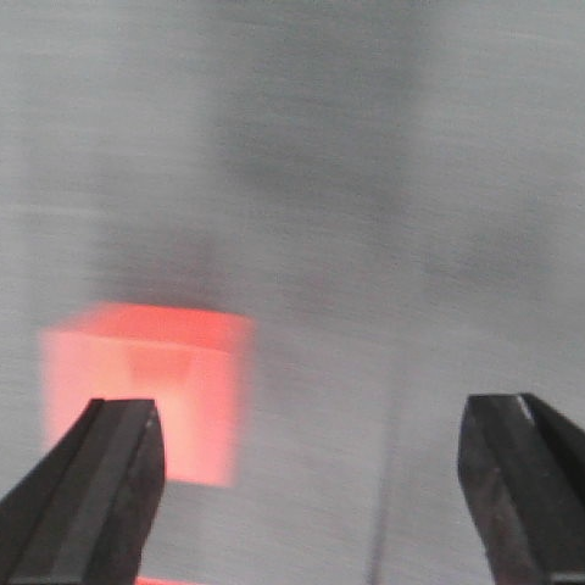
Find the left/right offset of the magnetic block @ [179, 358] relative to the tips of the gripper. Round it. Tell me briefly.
It comes to 4 cm to the left.
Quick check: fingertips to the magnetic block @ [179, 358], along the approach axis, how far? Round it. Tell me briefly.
5 cm forward.
